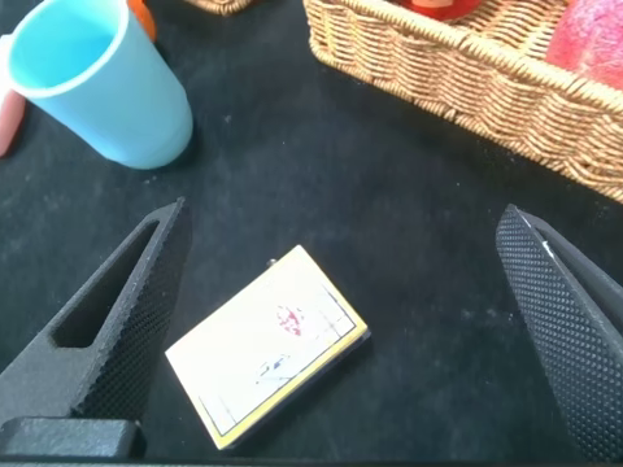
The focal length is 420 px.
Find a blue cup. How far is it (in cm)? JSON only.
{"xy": [91, 73], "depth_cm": 22.0}
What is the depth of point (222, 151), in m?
0.301
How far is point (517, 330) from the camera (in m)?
0.214
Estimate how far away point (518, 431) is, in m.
0.197
